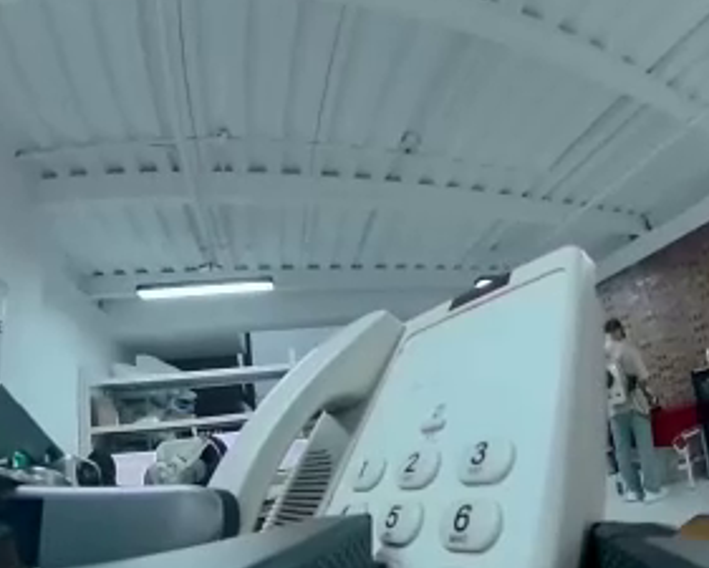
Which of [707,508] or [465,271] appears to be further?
[465,271]

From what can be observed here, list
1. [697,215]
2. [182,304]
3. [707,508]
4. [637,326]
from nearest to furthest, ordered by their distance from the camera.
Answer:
[707,508], [697,215], [637,326], [182,304]

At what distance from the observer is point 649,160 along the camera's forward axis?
2289mm

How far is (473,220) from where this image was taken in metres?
3.488

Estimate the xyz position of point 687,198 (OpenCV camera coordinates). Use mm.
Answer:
(3336, -1033, 2925)

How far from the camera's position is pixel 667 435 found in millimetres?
2439

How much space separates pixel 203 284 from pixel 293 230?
89.5 cm

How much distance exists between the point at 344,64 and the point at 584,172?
6.971 feet

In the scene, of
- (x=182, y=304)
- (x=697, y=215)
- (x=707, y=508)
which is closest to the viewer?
(x=707, y=508)

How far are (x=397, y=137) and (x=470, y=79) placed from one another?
2.042 ft

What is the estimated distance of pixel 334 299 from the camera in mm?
4545

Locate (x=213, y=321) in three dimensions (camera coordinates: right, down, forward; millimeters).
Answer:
(-1594, 397, 4399)

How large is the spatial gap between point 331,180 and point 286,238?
0.975 m

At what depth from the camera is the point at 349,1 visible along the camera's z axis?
143.9 cm

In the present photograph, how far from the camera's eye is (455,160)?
268.2 cm

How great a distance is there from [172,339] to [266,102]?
11.177ft

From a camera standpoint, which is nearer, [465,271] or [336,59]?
[336,59]

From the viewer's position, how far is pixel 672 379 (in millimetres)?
2929

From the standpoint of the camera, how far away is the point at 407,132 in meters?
2.435

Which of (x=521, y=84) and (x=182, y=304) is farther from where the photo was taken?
(x=182, y=304)

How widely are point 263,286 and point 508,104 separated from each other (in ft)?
7.866

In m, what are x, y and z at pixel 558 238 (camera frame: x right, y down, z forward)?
(2.211, -0.560, 3.785)

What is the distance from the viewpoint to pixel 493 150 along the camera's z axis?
256.7 cm
